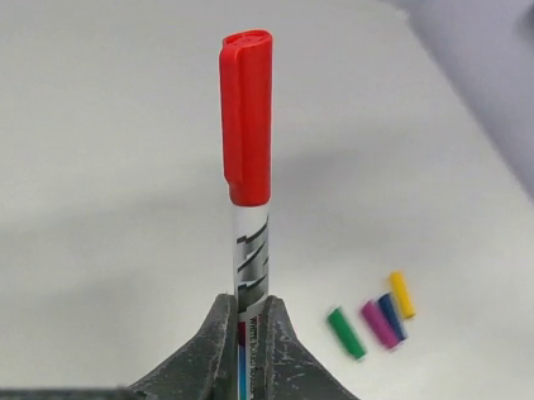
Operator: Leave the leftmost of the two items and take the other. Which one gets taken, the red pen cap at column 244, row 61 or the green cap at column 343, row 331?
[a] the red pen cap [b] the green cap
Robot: [b]
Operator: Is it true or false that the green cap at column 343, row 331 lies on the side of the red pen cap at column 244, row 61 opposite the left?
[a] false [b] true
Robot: [b]
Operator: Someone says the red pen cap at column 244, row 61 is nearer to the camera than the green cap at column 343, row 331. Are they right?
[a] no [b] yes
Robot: [b]
